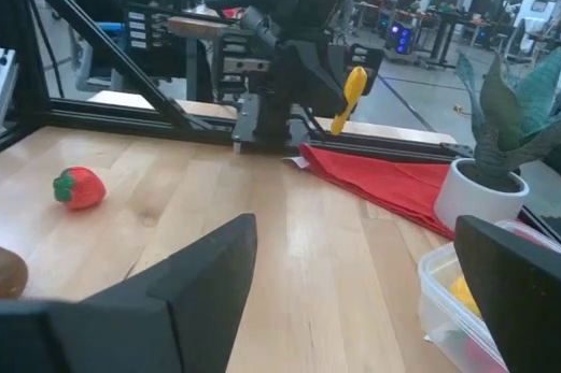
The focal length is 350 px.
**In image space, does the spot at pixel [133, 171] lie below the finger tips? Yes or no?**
No.

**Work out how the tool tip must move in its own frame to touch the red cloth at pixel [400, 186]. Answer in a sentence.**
In the end effector's own frame, reaching the red cloth at pixel [400, 186] takes a move of 117 millimetres to the right, 148 millimetres down and 398 millimetres forward.

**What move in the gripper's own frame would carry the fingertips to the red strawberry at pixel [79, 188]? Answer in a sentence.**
In the end effector's own frame, reaching the red strawberry at pixel [79, 188] takes a move of 260 millimetres to the left, 85 millimetres down and 238 millimetres forward.

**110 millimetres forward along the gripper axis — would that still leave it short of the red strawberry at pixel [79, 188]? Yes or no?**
yes

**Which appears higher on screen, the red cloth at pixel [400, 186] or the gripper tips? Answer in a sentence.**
In the image, the red cloth at pixel [400, 186] appears higher than the gripper tips.

